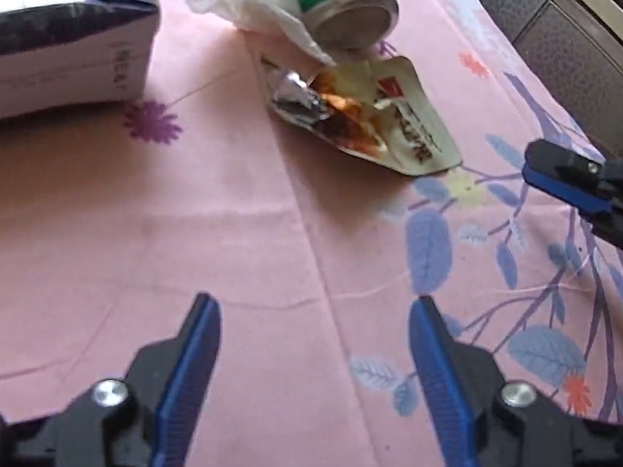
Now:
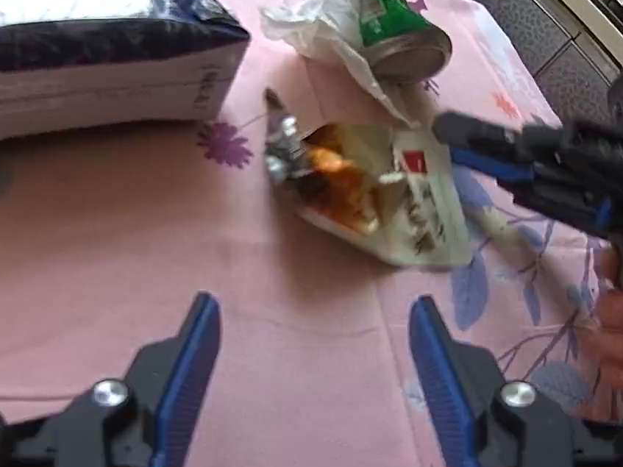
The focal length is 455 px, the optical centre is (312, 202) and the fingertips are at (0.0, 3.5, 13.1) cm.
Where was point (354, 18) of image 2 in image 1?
out of view
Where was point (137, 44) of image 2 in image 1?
[42, 30]
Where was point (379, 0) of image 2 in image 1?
out of view
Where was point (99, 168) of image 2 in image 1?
[25, 156]
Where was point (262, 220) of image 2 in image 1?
[188, 194]
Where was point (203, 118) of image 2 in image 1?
[129, 98]
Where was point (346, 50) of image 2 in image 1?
[280, 14]
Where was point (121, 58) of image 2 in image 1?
[28, 46]
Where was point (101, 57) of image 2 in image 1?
[9, 47]
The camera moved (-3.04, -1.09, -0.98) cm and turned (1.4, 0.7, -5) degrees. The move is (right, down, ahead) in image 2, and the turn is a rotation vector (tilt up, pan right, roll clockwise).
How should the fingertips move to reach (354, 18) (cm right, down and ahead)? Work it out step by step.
In image 1: out of view, so can't triangulate
Estimated depth ≈ 24.0 cm
Right of the camera ≈ 2.4 cm
Down from the camera ≈ -10.4 cm
From the fingertips = (right, down, depth) - fingertips = (2.4, -10.4, 24.0) - (0.0, 3.5, 13.1) = (2.4, -13.9, 10.9) cm
Between the fingers? no
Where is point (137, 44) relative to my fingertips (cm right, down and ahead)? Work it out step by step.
In image 1: (42, 30)
Lens distortion: too large to triangulate
Estimated depth ≈ 13.9 cm
Right of the camera ≈ -5.9 cm
Down from the camera ≈ -5.3 cm
From the fingertips = (right, down, depth) - fingertips = (-5.9, -5.3, 13.9) - (0.0, 3.5, 13.1) = (-5.9, -8.8, 0.8) cm
Between the fingers? no
